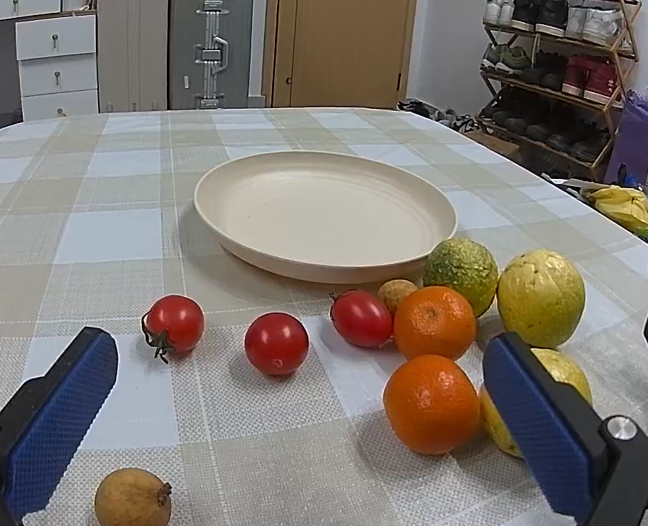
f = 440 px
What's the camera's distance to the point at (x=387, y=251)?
36.3cm.
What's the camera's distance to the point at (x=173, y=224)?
37.5cm.
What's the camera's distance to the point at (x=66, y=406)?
7.6cm.
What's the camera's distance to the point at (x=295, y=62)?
231.3cm.
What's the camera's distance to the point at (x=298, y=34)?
222.2cm.
